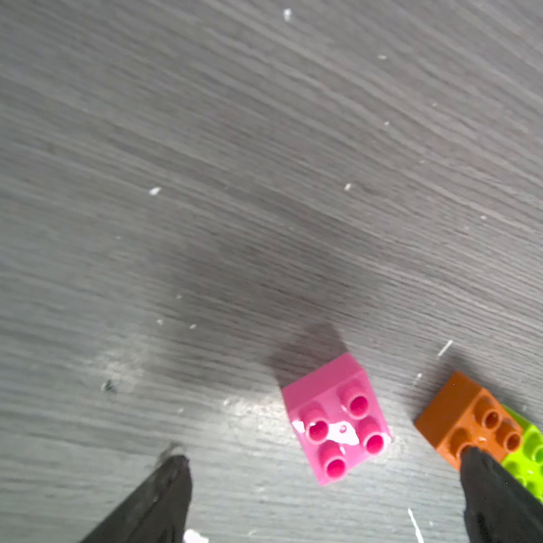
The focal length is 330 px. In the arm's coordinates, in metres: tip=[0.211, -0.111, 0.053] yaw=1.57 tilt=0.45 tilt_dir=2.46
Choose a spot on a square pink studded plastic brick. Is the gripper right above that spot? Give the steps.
Square pink studded plastic brick: at (335, 414)
Going straight down, the gripper lands at: (306, 438)
Error right in the picture ≈ 0.011 m
Error up in the picture ≈ 0.006 m
Picture right, in the arm's axes = (cos(yaw), sin(yaw)) = (cos(1.57), sin(1.57)) = (0.001, 1.000)
Picture up, in the arm's axes = (-sin(yaw), cos(yaw)) = (-1.000, 0.001)
Move = error right × picture right + error up × picture up = 0.011 × (0.001, 1.000) + 0.006 × (-1.000, 0.001) = (-0.006, 0.011) m
New position = tip + move = (0.211, -0.111) + (-0.006, 0.011) = (0.205, -0.100) m
Length of the move = √((-0.006)² + 0.011²) = 0.013 m
Lined up (within 0.02 m)? 0.013 < 0.02, so yes
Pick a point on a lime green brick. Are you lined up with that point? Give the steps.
Lime green brick: at (537, 465)
Going straight down, the gripper lands at: (306, 438)
Error right in the picture ≈ 0.107 m
Error up in the picture ≈ -0.031 m
Picture right, in the arm's axes = (cos(yaw), sin(yaw)) = (cos(1.57), sin(1.57)) = (0.001, 1.000)
Picture up, in the arm's axes = (-sin(yaw), cos(yaw)) = (-1.000, 0.001)
Move = error right × picture right + error up × picture up = 0.107 × (0.001, 1.000) + (-0.031) × (-1.000, 0.001) = (0.031, 0.107) m
New position = tip + move = (0.211, -0.111) + (0.031, 0.107) = (0.242, -0.004) m
Length of the move = √(0.031² + 0.107²) = 0.111 m
Lined up (within 0.02 m)? 0.111 ≥ 0.02, so no
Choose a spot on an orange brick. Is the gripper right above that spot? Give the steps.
Orange brick: at (464, 420)
Going straight down, the gripper lands at: (306, 438)
Error right in the picture ≈ 0.066 m
Error up in the picture ≈ -0.005 m (measured parallel to the ground, though from here the point appears above the landing spot)
Picture right, in the arm's axes = (cos(yaw), sin(yaw)) = (cos(1.57), sin(1.57)) = (0.001, 1.000)
Picture up, in the arm's axes = (-sin(yaw), cos(yaw)) = (-1.000, 0.001)
Move = error right × picture right + error up × picture up = 0.066 × (0.001, 1.000) + (-0.005) × (-1.000, 0.001) = (0.005, 0.066) m
New position = tip + move = (0.211, -0.111) + (0.005, 0.066) = (0.216, -0.045) m
Length of the move = √(0.005² + 0.066²) = 0.066 m
Lined up (within 0.02 m)? 0.066 ≥ 0.02, so no
